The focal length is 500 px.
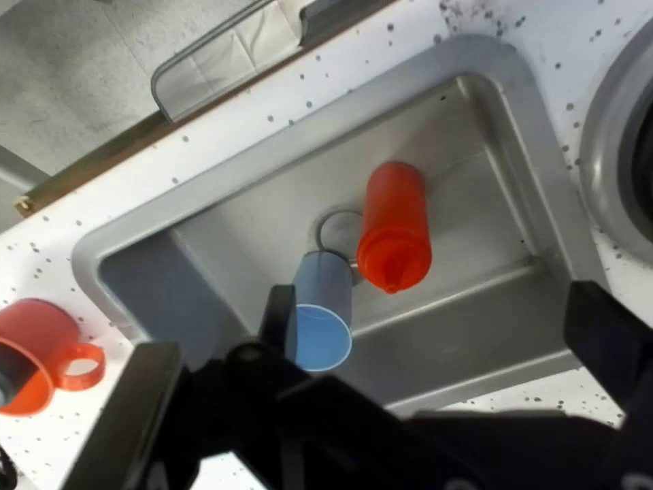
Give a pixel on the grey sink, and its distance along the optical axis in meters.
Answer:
(471,190), 0.300 meters

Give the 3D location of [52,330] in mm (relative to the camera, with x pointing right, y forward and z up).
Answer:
(-151, 282, -47)

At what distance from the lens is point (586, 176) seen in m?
0.212

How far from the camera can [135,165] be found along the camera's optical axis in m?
0.250

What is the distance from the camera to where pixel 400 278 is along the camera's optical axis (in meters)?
0.234

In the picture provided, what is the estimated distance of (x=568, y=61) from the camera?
0.637 ft

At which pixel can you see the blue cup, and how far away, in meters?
(324,309), 0.282 meters

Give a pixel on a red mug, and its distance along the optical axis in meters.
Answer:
(26, 353), 0.262 meters

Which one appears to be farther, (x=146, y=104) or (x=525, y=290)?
(x=146, y=104)

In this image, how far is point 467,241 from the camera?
31.7cm

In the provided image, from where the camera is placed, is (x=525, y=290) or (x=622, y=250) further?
(x=525, y=290)

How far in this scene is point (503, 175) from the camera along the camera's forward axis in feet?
0.949

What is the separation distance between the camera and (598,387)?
0.293 meters

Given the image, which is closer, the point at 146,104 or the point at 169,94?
the point at 169,94

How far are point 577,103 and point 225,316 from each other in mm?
261

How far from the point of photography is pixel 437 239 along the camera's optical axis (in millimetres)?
320

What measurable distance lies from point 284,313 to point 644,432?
8.5 centimetres

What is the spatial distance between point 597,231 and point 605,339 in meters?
0.113

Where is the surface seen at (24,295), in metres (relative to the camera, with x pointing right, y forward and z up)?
(-0.175, 0.299, -0.030)

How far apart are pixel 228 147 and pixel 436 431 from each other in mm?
184

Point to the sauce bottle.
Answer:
[395, 218]
